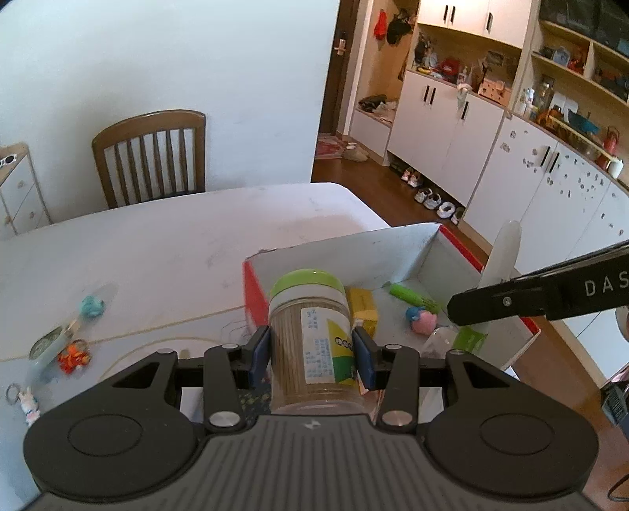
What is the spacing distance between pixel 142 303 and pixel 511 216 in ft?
6.66

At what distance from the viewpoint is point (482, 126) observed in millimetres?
1611

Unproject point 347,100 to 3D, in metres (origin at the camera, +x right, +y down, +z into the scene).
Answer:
(0.376, -1.703, 2.757)

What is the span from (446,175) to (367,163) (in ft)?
2.89

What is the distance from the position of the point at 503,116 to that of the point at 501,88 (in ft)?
0.97

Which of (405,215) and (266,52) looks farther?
(405,215)

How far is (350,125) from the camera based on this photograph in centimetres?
292.6

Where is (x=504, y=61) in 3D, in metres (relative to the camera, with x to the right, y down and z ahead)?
(1.485, -1.540, 1.494)

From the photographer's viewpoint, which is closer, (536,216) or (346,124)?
(536,216)

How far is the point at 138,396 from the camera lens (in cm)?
6.1

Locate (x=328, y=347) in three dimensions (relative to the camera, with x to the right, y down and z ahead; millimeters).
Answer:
(7, 38, 126)

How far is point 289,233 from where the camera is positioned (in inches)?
19.84

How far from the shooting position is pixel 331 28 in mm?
949

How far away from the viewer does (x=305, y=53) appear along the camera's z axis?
3.267 feet

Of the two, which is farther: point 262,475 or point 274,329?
point 274,329

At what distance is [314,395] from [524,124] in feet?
6.61

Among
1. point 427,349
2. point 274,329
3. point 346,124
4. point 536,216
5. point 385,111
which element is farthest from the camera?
point 346,124

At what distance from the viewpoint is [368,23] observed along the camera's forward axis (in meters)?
2.15

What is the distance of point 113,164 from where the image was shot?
2.949 feet

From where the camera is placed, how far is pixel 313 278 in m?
0.15

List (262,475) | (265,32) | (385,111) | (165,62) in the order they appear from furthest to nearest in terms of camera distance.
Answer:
1. (385,111)
2. (265,32)
3. (165,62)
4. (262,475)

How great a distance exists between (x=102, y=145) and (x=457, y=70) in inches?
101.00

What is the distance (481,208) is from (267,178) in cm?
149.1
